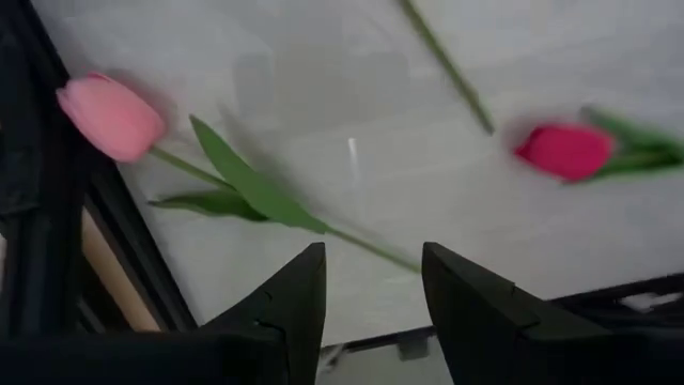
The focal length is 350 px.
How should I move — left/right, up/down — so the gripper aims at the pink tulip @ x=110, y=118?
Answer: 0.130 meters left and 0.033 meters up.
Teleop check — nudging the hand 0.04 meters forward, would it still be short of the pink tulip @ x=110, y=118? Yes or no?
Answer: Yes.
